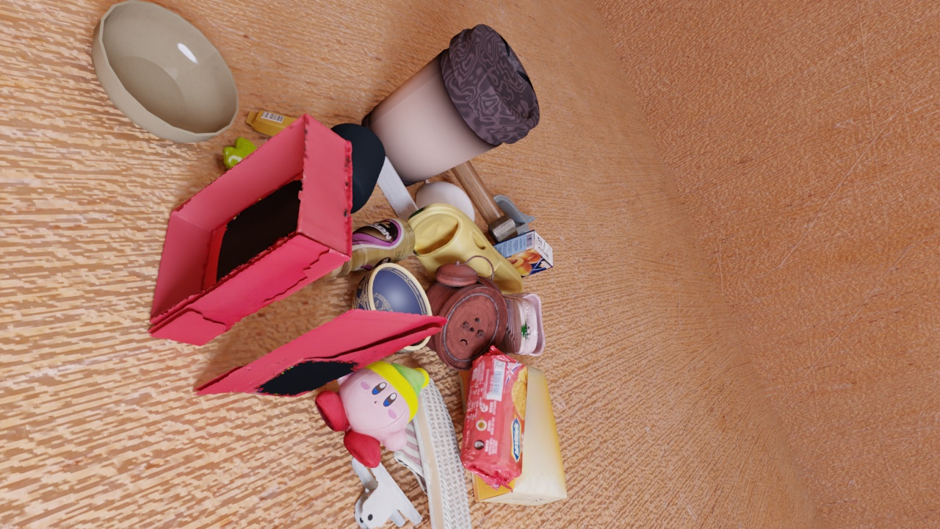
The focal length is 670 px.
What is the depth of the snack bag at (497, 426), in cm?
85.1
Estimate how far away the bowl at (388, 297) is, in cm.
83.4
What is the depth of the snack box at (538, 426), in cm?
95.9
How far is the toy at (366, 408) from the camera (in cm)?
73.9
